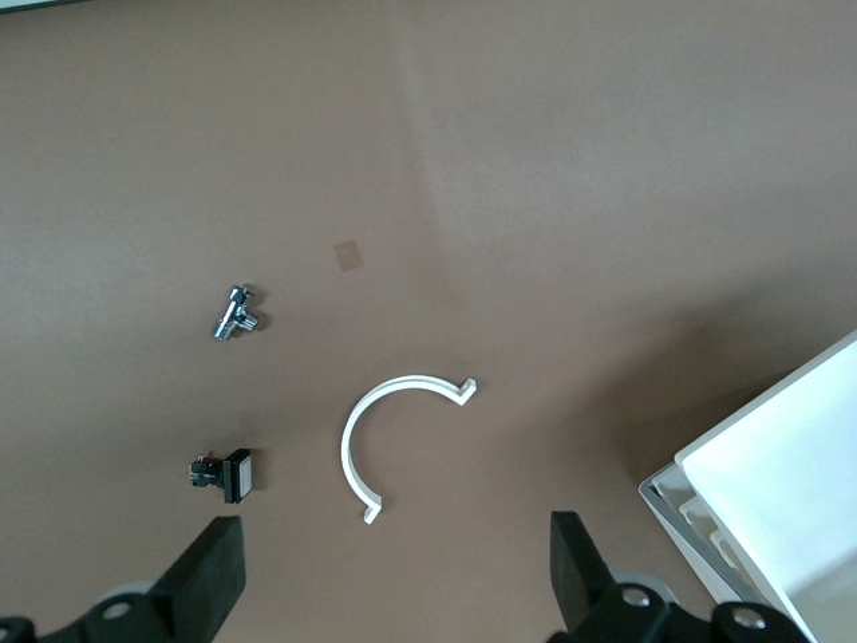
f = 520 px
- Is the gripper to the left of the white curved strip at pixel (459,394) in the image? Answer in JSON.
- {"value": true}
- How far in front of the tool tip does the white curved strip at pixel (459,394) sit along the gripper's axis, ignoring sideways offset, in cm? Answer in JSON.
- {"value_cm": 39.9}
